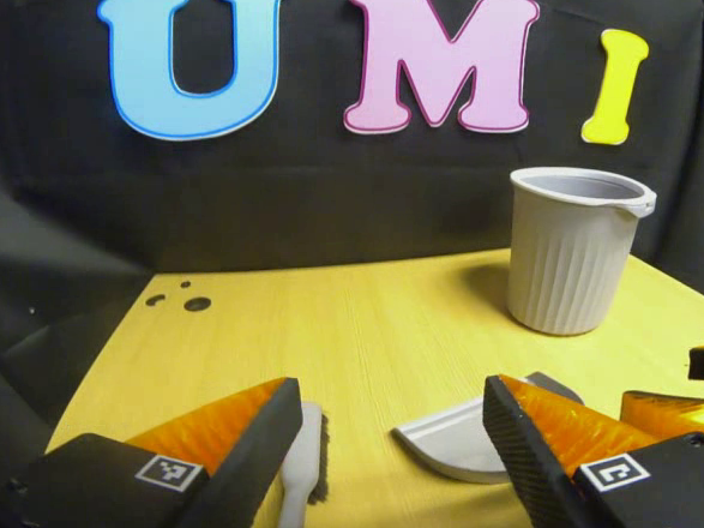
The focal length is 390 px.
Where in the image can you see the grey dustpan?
[455, 437]

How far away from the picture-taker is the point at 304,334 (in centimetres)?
46.7

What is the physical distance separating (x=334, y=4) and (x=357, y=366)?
0.478 meters

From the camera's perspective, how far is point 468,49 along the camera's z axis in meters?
0.401

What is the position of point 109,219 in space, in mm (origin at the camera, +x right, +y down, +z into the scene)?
(-367, -61, 493)

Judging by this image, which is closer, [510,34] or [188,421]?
[188,421]

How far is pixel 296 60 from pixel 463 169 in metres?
0.285

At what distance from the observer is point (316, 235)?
55.2cm

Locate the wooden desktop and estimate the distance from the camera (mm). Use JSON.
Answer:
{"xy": [393, 312], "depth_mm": 495}

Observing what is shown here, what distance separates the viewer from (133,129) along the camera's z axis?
41.0 cm

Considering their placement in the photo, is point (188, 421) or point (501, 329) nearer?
point (188, 421)

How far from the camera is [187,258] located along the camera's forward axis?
1.807 feet

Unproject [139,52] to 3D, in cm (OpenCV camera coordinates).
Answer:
(-27.5, -28.0, 35.3)

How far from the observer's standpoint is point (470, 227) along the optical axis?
57.2cm

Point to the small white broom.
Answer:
(300, 480)

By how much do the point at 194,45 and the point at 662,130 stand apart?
785 millimetres

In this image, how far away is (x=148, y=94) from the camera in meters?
0.388

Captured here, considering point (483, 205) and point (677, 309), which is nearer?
point (677, 309)

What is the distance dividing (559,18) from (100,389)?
822mm

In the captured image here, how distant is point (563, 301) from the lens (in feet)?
1.250
